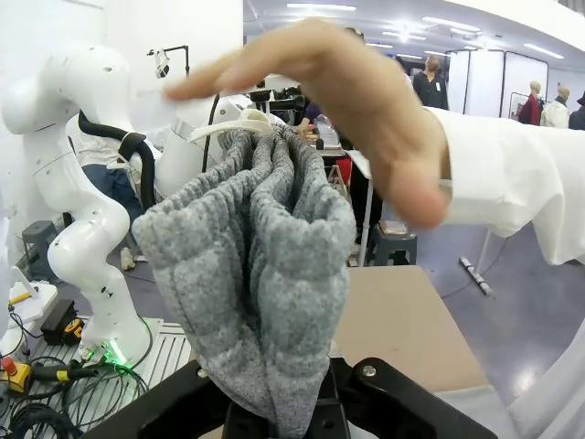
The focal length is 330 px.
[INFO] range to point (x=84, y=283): 0.60 meters
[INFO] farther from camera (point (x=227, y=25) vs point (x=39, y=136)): point (x=227, y=25)
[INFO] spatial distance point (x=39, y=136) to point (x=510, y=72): 5.88 meters
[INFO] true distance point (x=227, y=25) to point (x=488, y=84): 4.26 meters
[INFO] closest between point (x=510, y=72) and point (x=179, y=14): point (x=179, y=14)
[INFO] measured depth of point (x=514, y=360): 1.51 meters
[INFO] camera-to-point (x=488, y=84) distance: 4.55 meters
